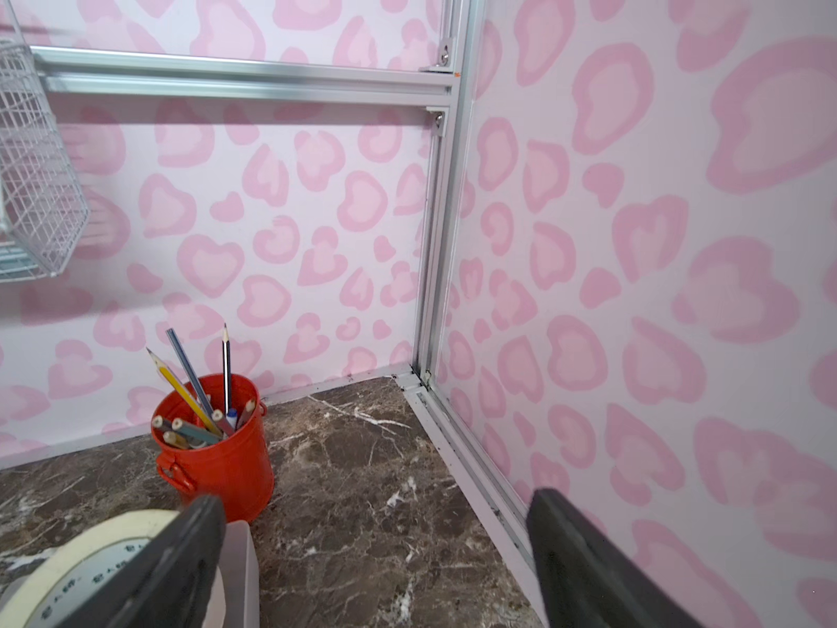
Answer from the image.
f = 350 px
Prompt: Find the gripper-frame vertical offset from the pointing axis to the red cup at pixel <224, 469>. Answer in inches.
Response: You'd move 6.6 inches down.

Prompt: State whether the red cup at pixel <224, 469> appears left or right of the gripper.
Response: Confirmed: left.

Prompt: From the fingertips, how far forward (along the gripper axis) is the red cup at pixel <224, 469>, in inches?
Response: Approximately 6.3 inches.

